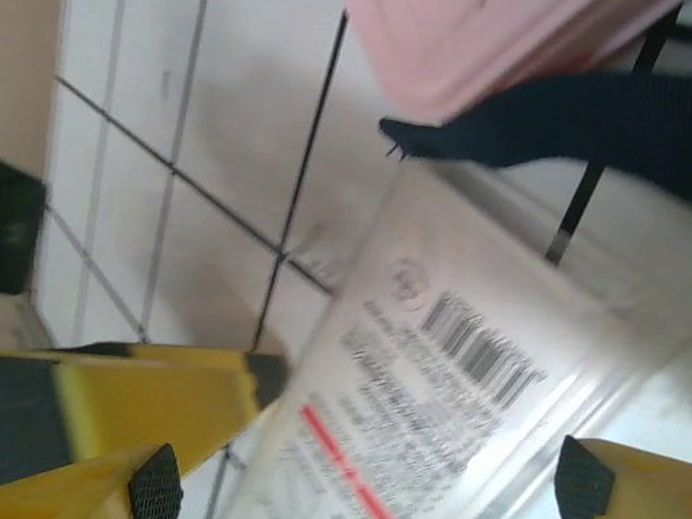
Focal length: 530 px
Along the camera's viewing axis, the spot at pixel (x=202, y=499) is twenty-six centimetres out.
The extra depth of the spot at pixel (x=156, y=82) over the spot at pixel (x=426, y=207) is thirteen centimetres.
Of the spot at pixel (x=595, y=376) and the spot at pixel (x=92, y=324), the one with the larger depth is the spot at pixel (x=92, y=324).
From the viewpoint of this photo, the spot at pixel (x=376, y=140) is seventeen centimetres away.
Relative to the camera, the spot at pixel (x=491, y=234) sits at a depth of fourteen centimetres.
